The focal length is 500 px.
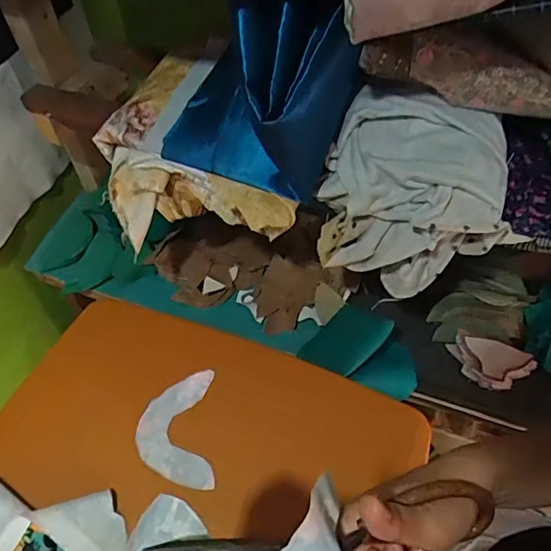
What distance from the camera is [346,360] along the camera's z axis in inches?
29.20

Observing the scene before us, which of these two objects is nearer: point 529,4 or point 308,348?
point 529,4

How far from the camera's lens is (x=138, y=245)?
24.45 inches

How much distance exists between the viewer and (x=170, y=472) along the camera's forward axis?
21.26 inches

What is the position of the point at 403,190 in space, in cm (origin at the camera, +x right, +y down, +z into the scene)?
(12.8, -8.5, 49.9)

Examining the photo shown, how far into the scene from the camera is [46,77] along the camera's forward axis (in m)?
0.73

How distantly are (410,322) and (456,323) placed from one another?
7.0cm

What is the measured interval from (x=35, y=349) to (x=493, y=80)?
886mm

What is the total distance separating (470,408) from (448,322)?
123 millimetres

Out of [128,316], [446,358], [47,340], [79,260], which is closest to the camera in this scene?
[128,316]

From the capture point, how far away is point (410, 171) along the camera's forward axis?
48.2cm

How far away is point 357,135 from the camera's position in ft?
1.71

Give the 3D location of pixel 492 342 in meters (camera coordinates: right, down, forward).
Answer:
(0.301, 0.093, 0.694)

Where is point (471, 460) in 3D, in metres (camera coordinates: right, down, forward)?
(0.124, 0.116, 0.315)

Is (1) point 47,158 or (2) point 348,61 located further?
(1) point 47,158

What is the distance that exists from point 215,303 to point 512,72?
50.1cm

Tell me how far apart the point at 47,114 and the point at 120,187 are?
0.20 meters

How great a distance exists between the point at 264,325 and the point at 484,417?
0.34 metres

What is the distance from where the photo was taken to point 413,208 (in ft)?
1.65

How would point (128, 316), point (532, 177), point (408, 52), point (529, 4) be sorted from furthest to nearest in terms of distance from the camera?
point (128, 316), point (532, 177), point (408, 52), point (529, 4)

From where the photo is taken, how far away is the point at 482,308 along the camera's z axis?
71.0 cm

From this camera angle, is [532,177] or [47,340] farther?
[47,340]

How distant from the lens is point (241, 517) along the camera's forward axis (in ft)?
1.68
